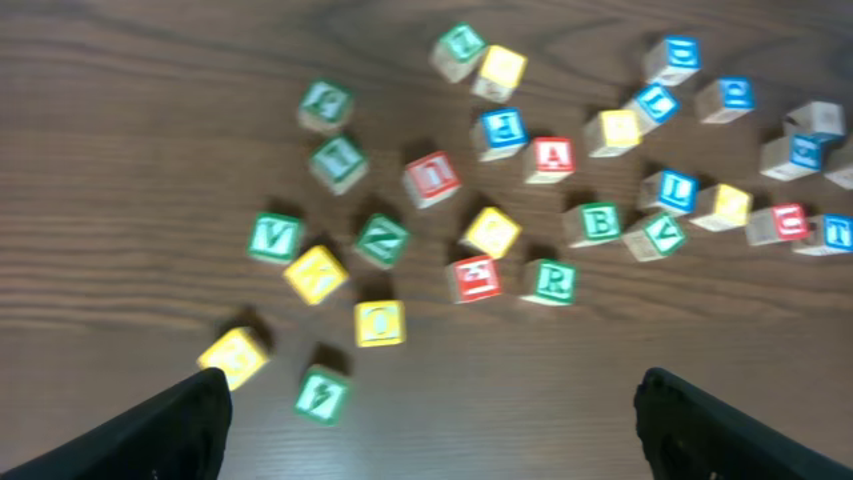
**A robot computes the horizontal offset from the wooden block at (x=235, y=354) to the red-edged block at (x=472, y=274) in image pixels, with x increasing rightward. Is that offset negative or positive?**
Positive

**Looking at the front of a transparency of this image, is the cube at (x=324, y=392) on the right or left of the red-edged block at (x=472, y=274)?**
Left

**Should an alarm that triggers when the wooden block at (x=235, y=354) is right of the gripper in the camera view stay silent?**
Yes

